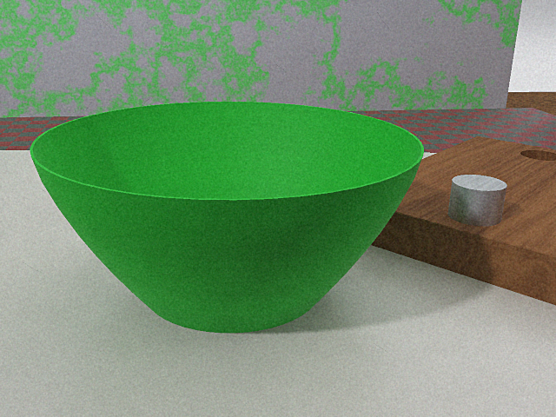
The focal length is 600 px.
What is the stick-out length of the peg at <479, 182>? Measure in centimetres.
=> 2.0
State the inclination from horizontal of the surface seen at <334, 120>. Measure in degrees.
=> 76
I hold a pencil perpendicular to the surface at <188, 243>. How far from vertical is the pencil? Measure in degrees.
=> 67
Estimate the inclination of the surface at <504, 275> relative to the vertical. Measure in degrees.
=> 0
